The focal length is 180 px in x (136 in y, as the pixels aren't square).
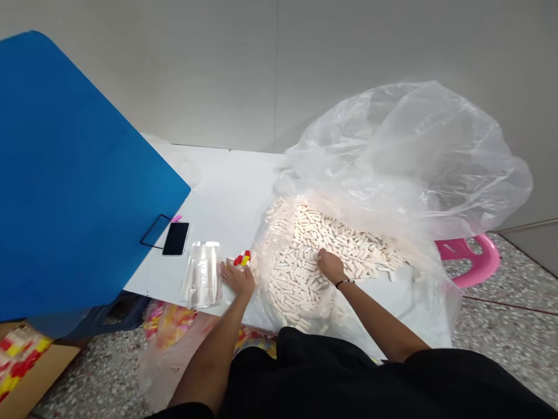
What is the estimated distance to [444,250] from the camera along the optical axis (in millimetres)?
957

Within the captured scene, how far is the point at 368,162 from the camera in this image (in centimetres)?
67.4

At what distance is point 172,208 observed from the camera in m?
0.688

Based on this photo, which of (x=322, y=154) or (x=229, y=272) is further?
(x=322, y=154)

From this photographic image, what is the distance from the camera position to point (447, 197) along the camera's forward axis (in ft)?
1.960

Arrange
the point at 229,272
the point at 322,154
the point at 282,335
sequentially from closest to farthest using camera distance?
the point at 282,335
the point at 229,272
the point at 322,154

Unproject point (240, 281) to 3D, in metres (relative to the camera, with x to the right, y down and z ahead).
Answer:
(-0.112, 0.273, 0.515)

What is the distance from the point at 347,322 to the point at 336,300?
7.4cm

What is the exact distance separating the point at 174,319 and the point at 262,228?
874mm

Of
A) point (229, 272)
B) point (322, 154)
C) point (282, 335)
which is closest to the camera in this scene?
point (282, 335)

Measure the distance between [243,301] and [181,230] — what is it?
0.414 metres

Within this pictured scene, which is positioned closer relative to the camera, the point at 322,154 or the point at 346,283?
the point at 346,283

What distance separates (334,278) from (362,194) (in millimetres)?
327

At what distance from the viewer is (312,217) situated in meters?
0.712

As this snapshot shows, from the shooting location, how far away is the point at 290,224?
0.661m

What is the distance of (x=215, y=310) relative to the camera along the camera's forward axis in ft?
1.746

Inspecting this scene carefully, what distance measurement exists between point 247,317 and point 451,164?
2.670 feet

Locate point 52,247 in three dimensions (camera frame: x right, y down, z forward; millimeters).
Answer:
(-761, 173, 518)

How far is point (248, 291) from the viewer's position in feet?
1.640

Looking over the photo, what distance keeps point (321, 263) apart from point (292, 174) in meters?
0.474

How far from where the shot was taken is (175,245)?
64.2 cm

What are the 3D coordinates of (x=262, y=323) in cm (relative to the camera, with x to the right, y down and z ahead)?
(-5.0, 44.8, 54.2)

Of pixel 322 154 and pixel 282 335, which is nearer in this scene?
pixel 282 335
